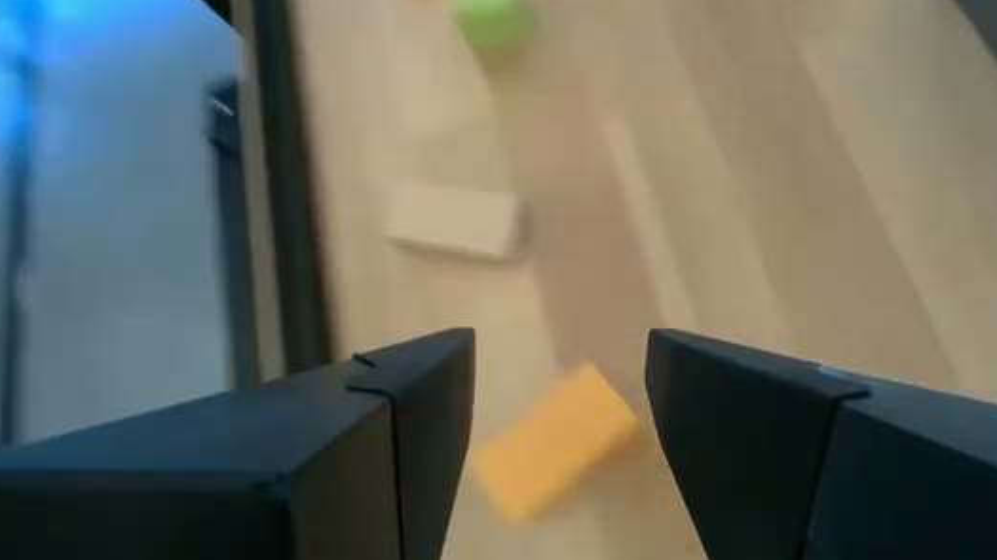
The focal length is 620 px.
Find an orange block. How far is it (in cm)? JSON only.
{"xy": [582, 424], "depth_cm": 23.2}
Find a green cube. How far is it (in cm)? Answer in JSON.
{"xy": [496, 19], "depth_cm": 30.3}
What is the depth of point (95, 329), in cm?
140.6
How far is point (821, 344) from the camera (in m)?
0.241
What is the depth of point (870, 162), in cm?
25.7
